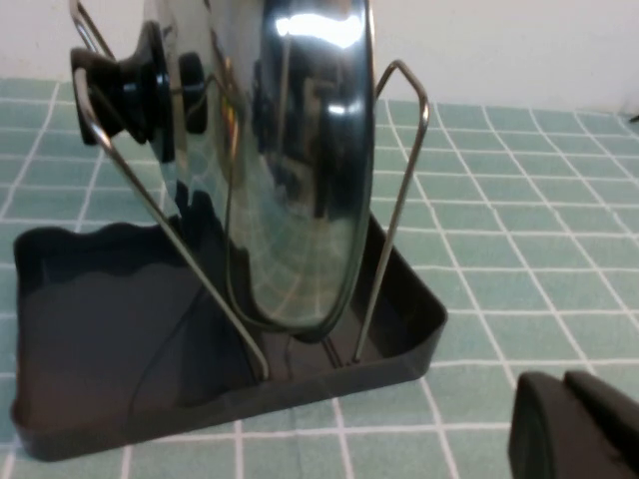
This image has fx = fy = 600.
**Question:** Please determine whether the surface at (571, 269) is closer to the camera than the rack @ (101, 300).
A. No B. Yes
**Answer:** A

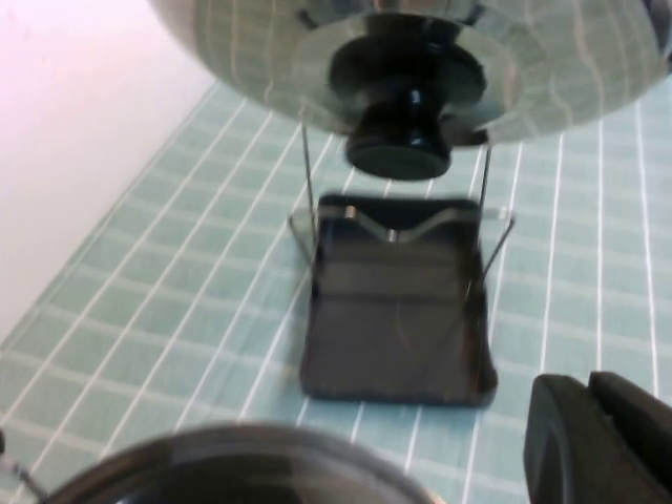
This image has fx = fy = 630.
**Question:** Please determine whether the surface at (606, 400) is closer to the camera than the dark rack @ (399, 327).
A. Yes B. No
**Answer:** A

